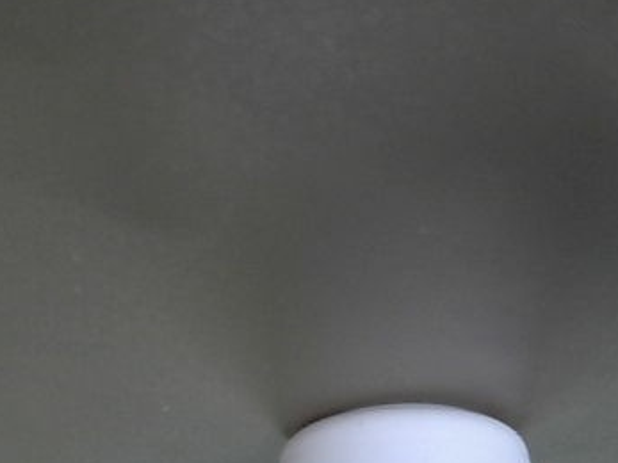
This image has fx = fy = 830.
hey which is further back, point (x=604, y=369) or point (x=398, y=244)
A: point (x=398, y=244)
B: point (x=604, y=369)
B: point (x=604, y=369)

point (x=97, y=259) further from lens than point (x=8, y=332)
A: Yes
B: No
B: No

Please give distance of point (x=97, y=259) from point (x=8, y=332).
3.3 centimeters

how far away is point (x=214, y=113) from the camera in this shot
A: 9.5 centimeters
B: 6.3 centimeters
A: 9.5 centimeters

